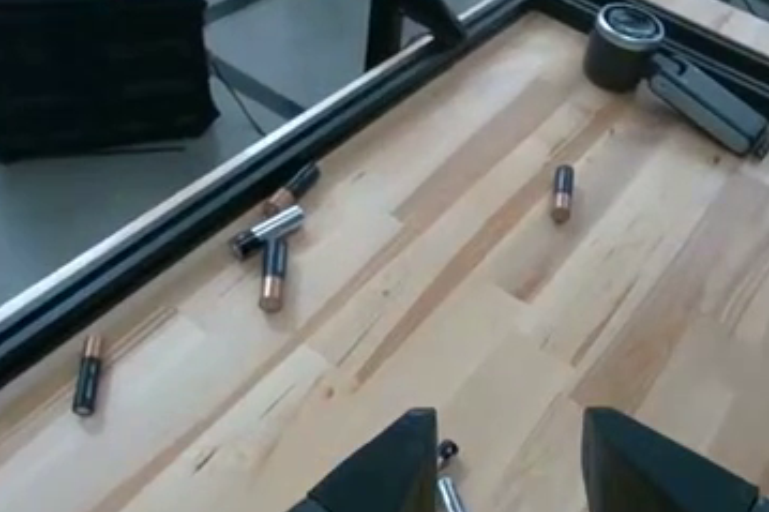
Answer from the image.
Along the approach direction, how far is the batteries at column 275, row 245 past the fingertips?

32.1 cm

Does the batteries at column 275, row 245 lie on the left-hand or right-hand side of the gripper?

left

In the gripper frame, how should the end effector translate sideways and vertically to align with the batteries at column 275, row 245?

left: 12.3 cm / down: 4.7 cm

